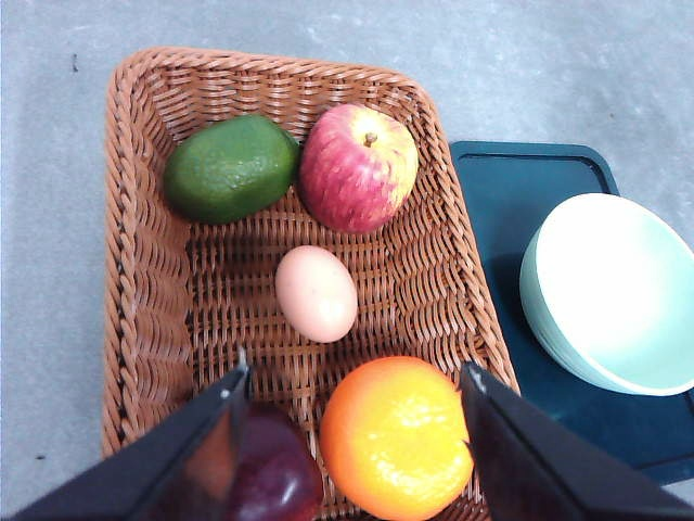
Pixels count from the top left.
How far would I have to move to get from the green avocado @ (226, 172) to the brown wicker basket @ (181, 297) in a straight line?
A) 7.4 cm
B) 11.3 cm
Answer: A
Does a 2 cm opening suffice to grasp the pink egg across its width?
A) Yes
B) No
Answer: B
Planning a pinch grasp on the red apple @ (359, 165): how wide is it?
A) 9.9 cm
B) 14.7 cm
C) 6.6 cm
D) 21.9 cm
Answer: C
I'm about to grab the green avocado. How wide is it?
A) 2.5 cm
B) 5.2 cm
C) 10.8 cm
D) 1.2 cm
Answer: B
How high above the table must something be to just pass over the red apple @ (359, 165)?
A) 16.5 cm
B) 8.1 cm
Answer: B
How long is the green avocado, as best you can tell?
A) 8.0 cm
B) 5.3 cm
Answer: A
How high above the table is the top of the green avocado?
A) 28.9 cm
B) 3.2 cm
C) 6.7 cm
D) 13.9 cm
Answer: C
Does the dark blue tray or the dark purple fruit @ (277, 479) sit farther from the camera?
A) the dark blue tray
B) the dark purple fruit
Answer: A
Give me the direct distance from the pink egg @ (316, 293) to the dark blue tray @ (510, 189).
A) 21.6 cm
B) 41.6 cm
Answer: A
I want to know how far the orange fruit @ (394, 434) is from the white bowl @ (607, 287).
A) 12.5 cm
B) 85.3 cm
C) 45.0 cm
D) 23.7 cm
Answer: D
